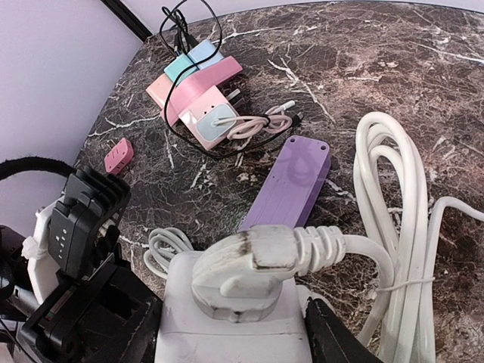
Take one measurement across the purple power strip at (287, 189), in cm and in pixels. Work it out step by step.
Actual span ≈ 5.4 cm
Opposite edges: (266, 178), (314, 203)
Span in the image = √((314 − 266)² + (203 − 178)²) = 54 px
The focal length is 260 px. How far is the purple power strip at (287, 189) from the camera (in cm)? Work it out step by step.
Depth = focal length × actual span / span in the image = 260 × 5.4 / 54 = 26.0 cm
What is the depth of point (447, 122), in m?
0.22
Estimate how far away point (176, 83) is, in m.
0.35
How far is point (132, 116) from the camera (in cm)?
50.9
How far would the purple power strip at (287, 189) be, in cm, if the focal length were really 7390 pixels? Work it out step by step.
Depth = focal length × actual span / span in the image = 7390 × 5.4 / 54 = 739.0 cm
